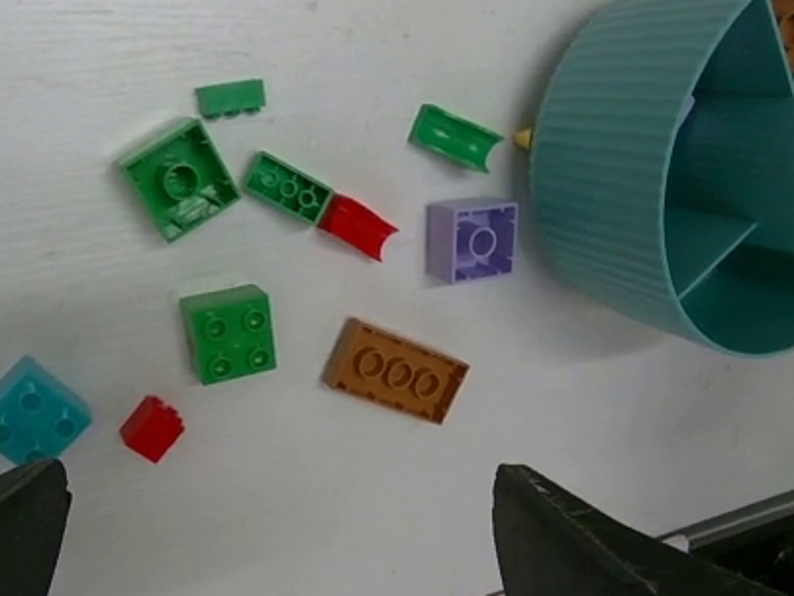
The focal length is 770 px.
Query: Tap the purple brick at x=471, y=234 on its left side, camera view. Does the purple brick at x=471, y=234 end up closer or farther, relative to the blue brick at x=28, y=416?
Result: farther
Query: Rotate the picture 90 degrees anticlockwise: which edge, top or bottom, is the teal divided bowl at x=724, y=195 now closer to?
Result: top
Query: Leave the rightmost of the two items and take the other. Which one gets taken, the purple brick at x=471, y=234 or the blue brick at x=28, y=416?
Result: the blue brick
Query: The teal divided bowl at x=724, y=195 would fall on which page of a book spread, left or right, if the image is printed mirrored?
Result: left
